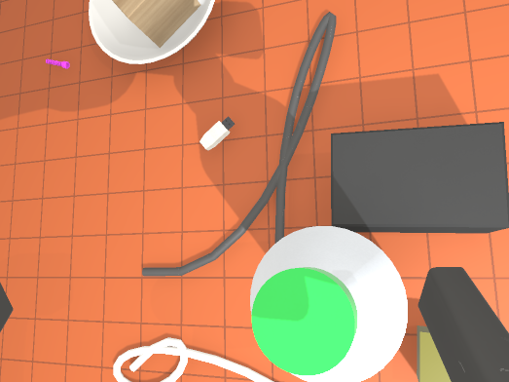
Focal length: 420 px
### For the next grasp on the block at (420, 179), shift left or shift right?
right

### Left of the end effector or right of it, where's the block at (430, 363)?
right

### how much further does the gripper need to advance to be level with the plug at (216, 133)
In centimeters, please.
20.8 cm

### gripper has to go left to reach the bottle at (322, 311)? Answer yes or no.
no

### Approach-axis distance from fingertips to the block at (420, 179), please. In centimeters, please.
11.1 cm

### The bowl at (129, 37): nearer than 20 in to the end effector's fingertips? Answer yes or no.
yes

